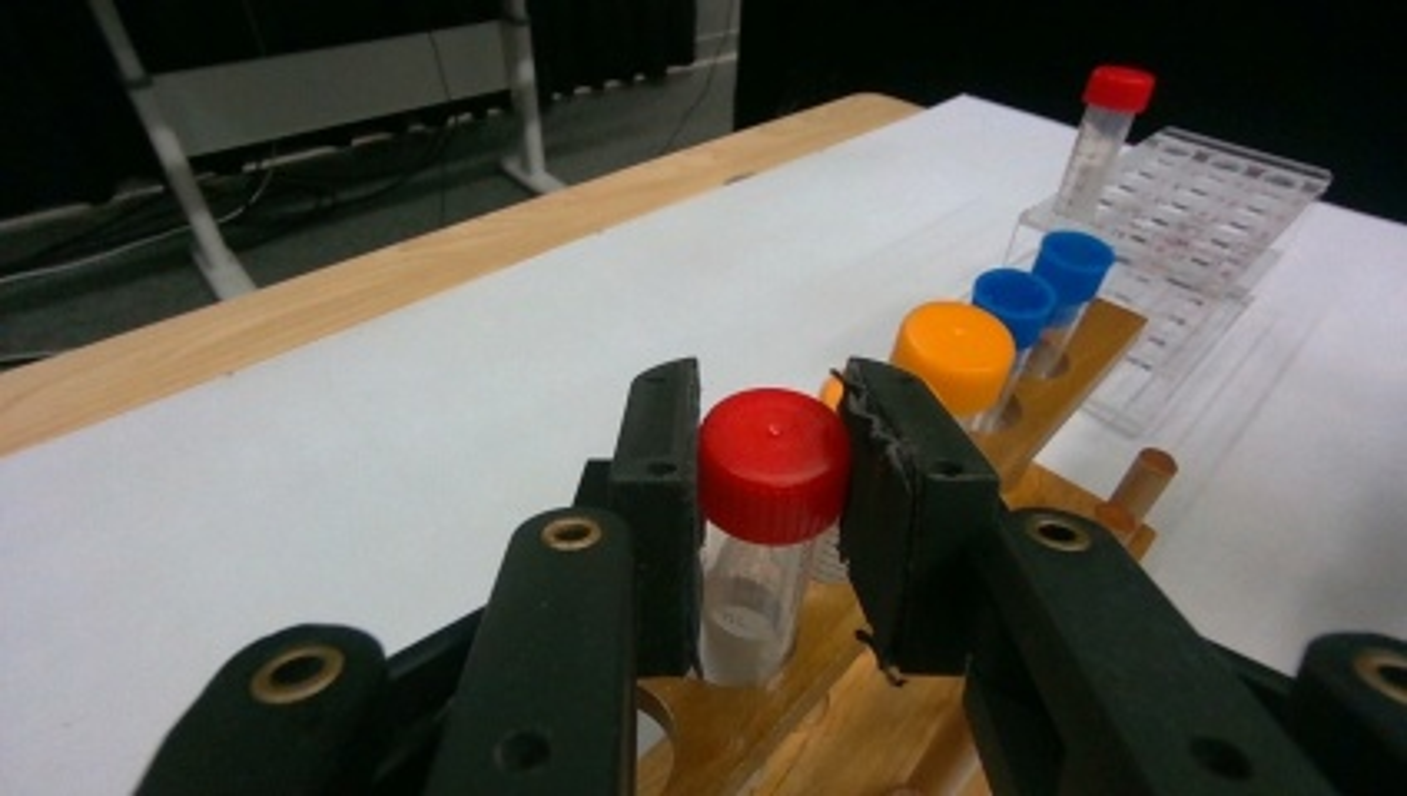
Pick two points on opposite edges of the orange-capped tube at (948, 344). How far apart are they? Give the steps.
True size ≈ 2.1 cm
Endpoints: (914, 313), (1000, 391)
Apparent size = √((1000 - 914)² + (391 - 313)²) = 116 px
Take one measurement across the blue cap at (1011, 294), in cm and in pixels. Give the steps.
True size ≈ 1.6 cm
Endpoints: (989, 272), (1043, 326)
Apparent size = √((1043 - 989)² + (326 - 272)²) = 76 px
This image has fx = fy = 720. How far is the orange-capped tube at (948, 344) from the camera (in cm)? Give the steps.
Depth = focal length × true size / apparent size = 720 × 2.1 / 116 = 13.0 cm
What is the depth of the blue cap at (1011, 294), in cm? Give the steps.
Depth = focal length × true size / apparent size = 720 × 1.6 / 76 = 15.2 cm
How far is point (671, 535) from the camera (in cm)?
7.6
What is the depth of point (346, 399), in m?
0.30
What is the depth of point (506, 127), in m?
2.17
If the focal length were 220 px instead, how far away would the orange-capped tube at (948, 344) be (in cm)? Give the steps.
Depth = focal length × true size / apparent size = 220 × 2.1 / 116 = 4.0 cm
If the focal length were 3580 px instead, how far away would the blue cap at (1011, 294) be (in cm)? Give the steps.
Depth = focal length × true size / apparent size = 3580 × 1.6 / 76 = 75.4 cm
